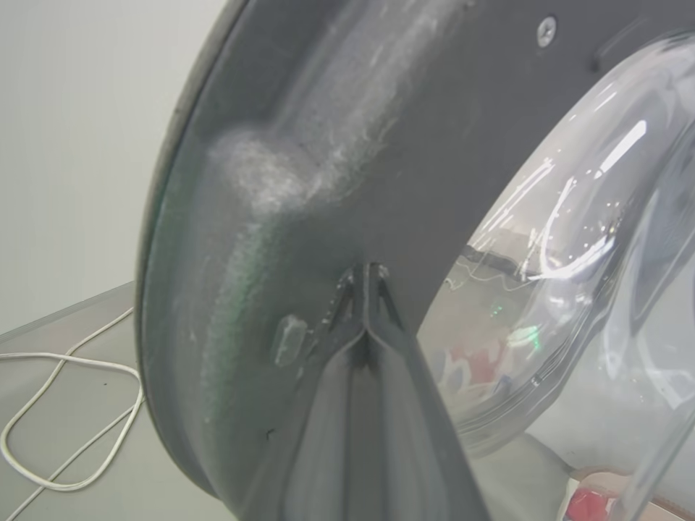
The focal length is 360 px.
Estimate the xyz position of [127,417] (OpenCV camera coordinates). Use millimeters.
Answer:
(-381, 274, 650)

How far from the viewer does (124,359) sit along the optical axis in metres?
0.753

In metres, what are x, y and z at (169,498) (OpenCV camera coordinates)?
(-0.264, 0.353, 0.548)

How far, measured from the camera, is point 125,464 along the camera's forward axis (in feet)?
1.912

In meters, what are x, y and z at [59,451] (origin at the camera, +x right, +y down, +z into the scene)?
(-0.457, 0.305, 0.593)

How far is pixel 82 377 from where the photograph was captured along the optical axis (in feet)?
2.341

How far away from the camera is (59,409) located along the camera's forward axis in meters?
0.655

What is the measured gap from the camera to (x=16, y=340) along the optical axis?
2.564 ft

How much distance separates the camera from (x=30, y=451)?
590 millimetres

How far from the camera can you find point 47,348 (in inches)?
30.29

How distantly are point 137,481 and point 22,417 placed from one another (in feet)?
0.851

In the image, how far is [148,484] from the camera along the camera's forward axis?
56.1cm

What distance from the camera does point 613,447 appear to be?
490 millimetres

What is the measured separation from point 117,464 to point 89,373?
0.723 ft
